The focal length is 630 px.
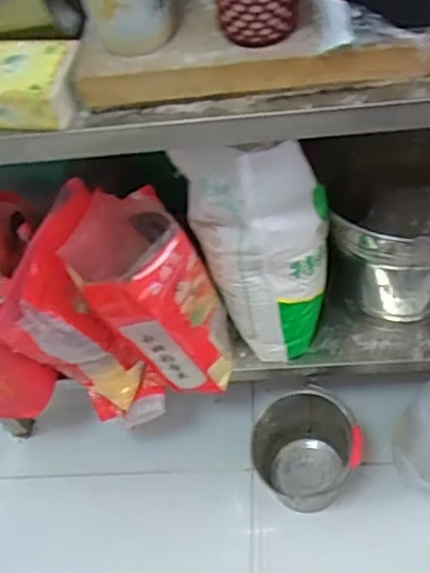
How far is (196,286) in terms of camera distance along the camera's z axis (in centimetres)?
99.7

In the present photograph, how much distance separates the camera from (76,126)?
73.7 centimetres

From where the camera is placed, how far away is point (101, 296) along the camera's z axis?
2.992 feet

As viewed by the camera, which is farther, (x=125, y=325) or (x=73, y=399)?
(x=73, y=399)

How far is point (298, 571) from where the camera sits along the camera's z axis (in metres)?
1.17

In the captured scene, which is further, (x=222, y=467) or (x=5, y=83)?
(x=222, y=467)

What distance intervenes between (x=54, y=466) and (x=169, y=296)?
622 millimetres

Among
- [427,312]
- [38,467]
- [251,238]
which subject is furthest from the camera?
[38,467]

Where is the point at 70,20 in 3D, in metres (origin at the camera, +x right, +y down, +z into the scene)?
(-0.164, -0.303, 0.743)

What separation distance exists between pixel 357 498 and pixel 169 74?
0.90m

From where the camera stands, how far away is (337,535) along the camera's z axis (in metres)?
1.19

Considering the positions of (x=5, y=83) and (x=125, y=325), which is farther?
(x=125, y=325)

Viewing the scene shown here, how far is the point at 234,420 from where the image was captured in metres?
1.39

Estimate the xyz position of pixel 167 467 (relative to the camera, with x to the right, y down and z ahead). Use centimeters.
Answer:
(-10.1, 39.7, 138.0)

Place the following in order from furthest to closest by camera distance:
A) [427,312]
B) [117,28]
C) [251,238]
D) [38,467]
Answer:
[38,467], [427,312], [251,238], [117,28]

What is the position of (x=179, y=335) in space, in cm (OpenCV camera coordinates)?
(-5.4, 7.7, 99.1)

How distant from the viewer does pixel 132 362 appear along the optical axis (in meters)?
1.10

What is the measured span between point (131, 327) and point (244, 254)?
205mm

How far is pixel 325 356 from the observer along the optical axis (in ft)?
3.74

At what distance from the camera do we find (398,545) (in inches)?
46.34

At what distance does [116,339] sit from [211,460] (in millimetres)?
505

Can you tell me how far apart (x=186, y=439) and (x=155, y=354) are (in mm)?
427
